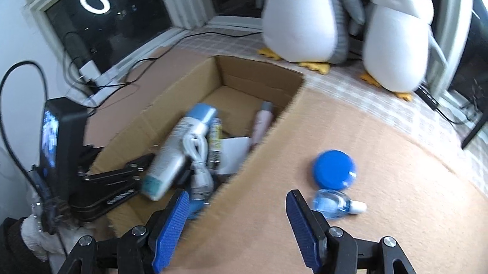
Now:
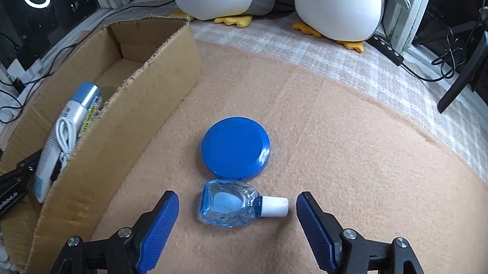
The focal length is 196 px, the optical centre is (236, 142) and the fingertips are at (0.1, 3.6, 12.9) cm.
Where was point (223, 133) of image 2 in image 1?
[327, 160]
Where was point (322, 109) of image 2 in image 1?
[383, 147]
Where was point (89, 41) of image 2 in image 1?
[197, 66]
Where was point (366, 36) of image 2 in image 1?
[412, 88]
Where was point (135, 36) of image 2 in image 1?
[243, 72]
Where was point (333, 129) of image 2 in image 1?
[389, 161]
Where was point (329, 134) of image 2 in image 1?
[387, 164]
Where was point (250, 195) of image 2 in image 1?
[343, 200]
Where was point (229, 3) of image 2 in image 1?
[313, 52]
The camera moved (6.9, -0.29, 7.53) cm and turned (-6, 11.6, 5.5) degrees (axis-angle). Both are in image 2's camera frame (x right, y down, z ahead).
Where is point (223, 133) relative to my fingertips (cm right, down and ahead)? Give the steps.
Match in image 1: (327, 160)
Lens distortion: too large to triangulate
Depth ≈ 14.3 cm
Right of the camera = (x - centre x) × depth / focal length = (223 - 236) × 14.3 / 196 = -0.9 cm
Down from the camera = (y - centre y) × depth / focal length = (133 - 142) × 14.3 / 196 = -0.7 cm
Offset = (right, down, depth) - fingertips = (-0.9, -0.7, 14.3) - (0.1, 3.6, 12.9) = (-1.0, -4.3, 1.4) cm
Between the fingers? no
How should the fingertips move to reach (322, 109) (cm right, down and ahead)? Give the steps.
Match in image 1: (383, 147)
Lens distortion: too large to triangulate
Depth ≈ 16.2 cm
Right of the camera ≈ 7.7 cm
Down from the camera ≈ -3.0 cm
Offset = (right, down, depth) - fingertips = (7.7, -3.0, 16.2) - (0.1, 3.6, 12.9) = (7.6, -6.6, 3.3) cm
Between the fingers? no
